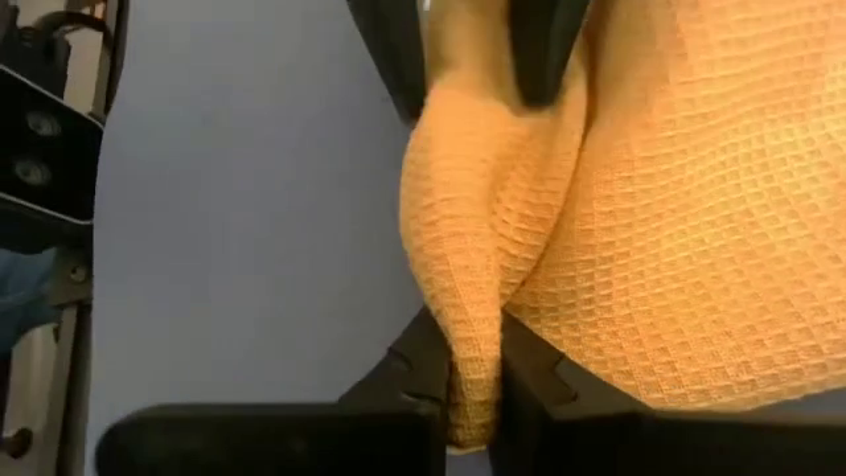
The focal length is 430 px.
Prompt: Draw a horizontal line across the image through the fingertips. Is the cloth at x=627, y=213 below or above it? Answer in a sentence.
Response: The cloth at x=627, y=213 appears above the fingertips in the image.

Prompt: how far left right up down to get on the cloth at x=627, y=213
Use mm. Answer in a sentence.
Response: Jog 40 mm right and 24 mm up.

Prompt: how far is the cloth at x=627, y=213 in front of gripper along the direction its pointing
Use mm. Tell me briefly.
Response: About 7 mm.

